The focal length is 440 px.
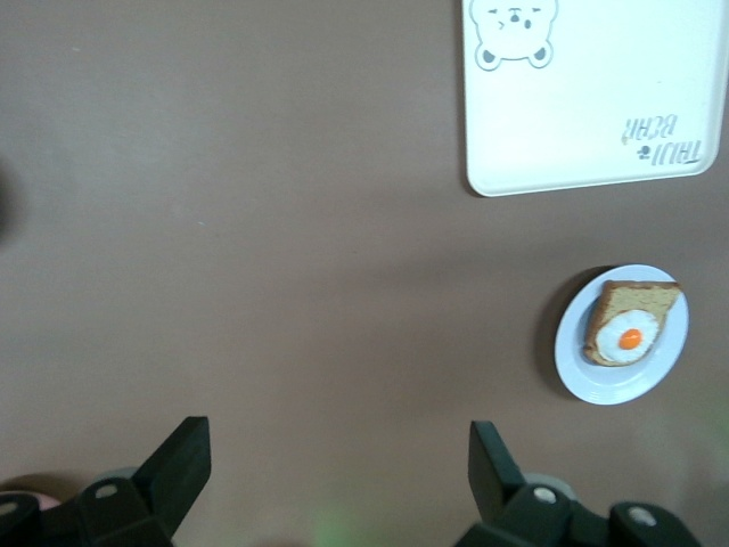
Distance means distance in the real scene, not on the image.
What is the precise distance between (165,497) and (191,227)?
452 mm

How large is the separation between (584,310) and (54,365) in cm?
70.4

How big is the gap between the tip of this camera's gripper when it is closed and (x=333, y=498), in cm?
56.2

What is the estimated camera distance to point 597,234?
0.63m

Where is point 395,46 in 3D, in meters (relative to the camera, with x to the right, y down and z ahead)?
(0.033, -0.275, 0.520)

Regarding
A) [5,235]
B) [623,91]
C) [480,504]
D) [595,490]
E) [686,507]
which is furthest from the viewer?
[686,507]

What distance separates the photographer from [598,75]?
0.57m

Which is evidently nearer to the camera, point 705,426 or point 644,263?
point 644,263

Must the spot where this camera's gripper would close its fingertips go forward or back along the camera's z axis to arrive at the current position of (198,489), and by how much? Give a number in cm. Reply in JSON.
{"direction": "back", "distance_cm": 2.3}

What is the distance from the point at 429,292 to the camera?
0.60 meters

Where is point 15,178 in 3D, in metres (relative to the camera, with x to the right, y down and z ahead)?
(-0.386, -0.109, 0.479)

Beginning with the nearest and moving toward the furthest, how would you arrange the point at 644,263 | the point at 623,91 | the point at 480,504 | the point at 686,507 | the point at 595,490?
the point at 480,504 < the point at 623,91 < the point at 644,263 < the point at 595,490 < the point at 686,507

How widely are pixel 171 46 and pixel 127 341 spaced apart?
0.35 m

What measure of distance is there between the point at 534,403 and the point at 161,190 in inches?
23.88

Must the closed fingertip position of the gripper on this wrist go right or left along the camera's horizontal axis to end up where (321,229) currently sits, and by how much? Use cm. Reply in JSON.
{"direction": "left", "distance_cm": 4.8}

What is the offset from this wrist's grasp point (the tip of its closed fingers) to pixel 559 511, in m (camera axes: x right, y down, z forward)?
(0.055, -0.008, -0.063)

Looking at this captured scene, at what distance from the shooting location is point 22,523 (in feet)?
0.31

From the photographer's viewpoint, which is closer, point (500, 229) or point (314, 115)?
point (314, 115)

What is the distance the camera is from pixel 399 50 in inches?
20.57

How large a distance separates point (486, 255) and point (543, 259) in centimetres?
8.8

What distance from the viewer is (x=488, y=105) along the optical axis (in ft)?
1.82

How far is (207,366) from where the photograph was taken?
57.1 cm

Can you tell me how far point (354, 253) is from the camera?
57.2 centimetres

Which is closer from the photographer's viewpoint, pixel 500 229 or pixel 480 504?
pixel 480 504

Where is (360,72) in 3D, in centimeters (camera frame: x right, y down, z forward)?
(-0.9, -24.3, 52.0)

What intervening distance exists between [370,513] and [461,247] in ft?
1.41

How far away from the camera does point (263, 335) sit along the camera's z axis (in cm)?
57.6
